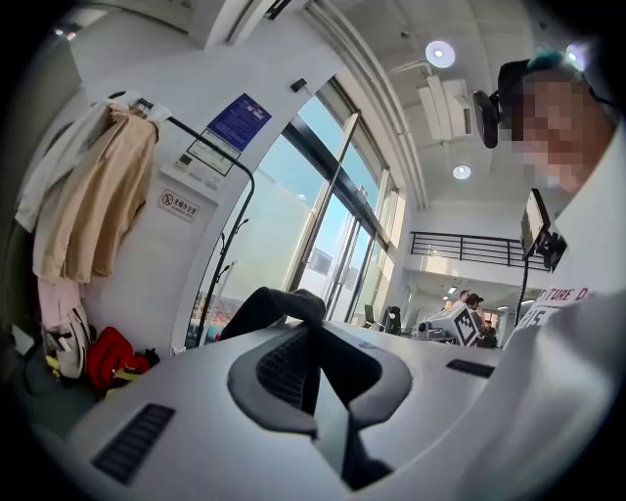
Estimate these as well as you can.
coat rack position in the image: 252,184
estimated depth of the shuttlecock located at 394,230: not in the image
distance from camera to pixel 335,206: 2.15 metres
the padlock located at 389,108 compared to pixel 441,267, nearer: padlock not found
